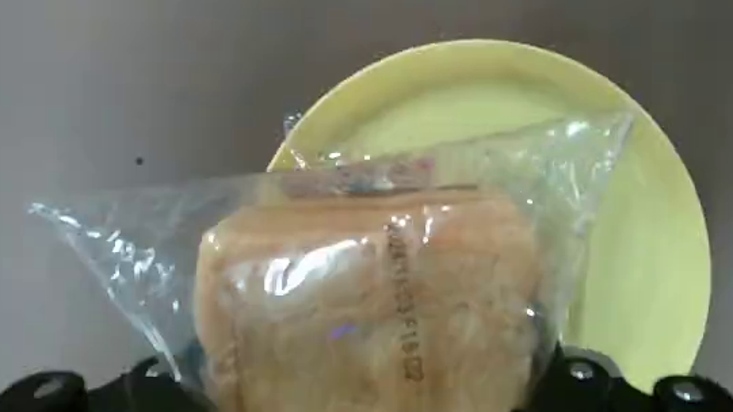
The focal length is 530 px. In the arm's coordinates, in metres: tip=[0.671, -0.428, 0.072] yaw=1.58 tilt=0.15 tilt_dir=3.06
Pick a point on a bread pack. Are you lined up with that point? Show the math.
Bread pack: at (371, 298)
Spot straight below the gripper: (387, 305)
Offset right in the image ≈ -0.001 m
Offset up in the image ≈ 0.013 m
Image right, in the arm's axes = (cos(yaw), sin(yaw)) = (cos(1.58), sin(1.58)) = (-0.009, 1.000)
Image up, in the arm's axes = (-sin(yaw), cos(yaw)) = (-1.000, -0.009)
Move = offset right · image right + offset up · image up = -0.001 · (-0.009, 1.000) + 0.013 · (-1.000, -0.009) = (-0.013, -0.001) m
New position = tip + move = (0.671, -0.428) + (-0.013, -0.001) = (0.658, -0.429) m
Length of the move = √((-0.013)² + (-0.001)²) = 0.013 m
Lined up (within 0.02 m)? 0.013 < 0.02, so yes
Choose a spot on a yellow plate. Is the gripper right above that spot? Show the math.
Yellow plate: at (629, 248)
Spot straight below the gripper: (387, 305)
Offset right in the image ≈ 0.099 m
Offset up in the image ≈ 0.003 m
Image right, in the arm's axes = (cos(yaw), sin(yaw)) = (cos(1.58), sin(1.58)) = (-0.009, 1.000)
Image up, in the arm's axes = (-sin(yaw), cos(yaw)) = (-1.000, -0.009)
Move = offset right · image right + offset up · image up = 0.099 · (-0.009, 1.000) + 0.003 · (-1.000, -0.009) = (-0.004, 0.099) m
New position = tip + move = (0.671, -0.428) + (-0.004, 0.099) = (0.667, -0.329) m
Length of the move = √((-0.004)² + 0.099²) = 0.099 m
Lined up (within 0.02 m)? 0.099 ≥ 0.02, so no
